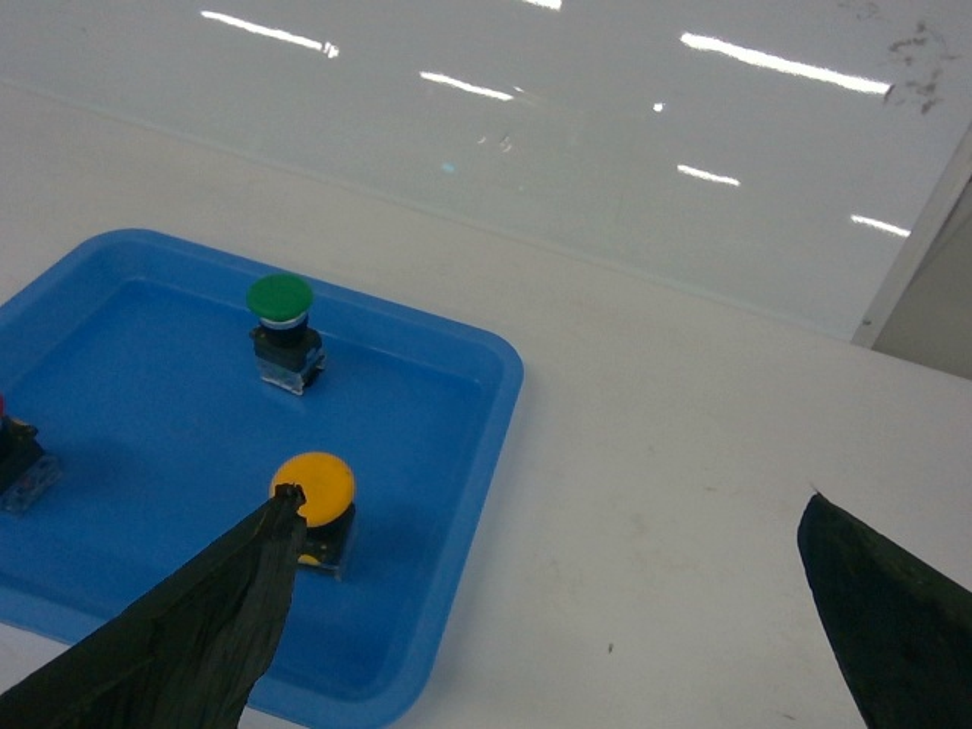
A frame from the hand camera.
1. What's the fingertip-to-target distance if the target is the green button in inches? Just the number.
11.5
